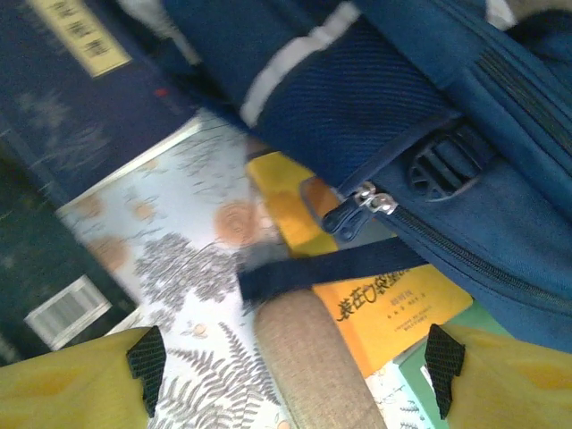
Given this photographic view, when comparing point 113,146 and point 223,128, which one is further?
point 223,128

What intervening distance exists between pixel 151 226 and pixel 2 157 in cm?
11.0

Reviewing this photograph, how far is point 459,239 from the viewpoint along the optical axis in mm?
200

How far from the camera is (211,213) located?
11.70 inches

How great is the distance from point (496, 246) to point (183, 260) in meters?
0.218

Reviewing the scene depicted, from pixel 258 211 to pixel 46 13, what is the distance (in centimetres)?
24.2

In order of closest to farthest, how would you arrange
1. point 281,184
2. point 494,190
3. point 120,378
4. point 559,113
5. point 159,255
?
point 120,378 < point 559,113 < point 494,190 < point 159,255 < point 281,184

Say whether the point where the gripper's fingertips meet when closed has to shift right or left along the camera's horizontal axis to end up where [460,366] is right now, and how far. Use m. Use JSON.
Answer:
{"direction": "right", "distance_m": 0.036}

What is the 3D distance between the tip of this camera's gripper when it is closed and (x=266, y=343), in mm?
174

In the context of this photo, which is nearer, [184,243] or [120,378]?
[120,378]

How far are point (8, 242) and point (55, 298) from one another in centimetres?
4.8

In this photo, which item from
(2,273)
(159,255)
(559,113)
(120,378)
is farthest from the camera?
(159,255)

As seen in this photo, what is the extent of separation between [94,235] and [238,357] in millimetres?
143

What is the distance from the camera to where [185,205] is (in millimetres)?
291

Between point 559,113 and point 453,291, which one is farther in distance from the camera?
point 453,291

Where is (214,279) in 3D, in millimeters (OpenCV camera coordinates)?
(-61, 52, 281)

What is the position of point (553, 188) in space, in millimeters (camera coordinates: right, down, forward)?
(137, -14, 178)

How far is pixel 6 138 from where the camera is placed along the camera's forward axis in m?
0.251

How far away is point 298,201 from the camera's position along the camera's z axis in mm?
316

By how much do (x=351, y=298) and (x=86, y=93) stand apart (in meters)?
0.279

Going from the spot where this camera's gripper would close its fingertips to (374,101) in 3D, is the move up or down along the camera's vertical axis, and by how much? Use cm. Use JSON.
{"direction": "up", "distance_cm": 9.7}

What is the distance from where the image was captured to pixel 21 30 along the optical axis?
0.278m

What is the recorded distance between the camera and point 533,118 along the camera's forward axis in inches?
6.73

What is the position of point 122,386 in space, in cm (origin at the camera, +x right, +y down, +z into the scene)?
(-3.5, 3.7, 7.3)

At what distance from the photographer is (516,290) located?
0.674 feet

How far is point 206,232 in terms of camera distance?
0.954 feet

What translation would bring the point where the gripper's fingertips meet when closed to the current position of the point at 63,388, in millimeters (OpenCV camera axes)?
(-47, 0, -25)
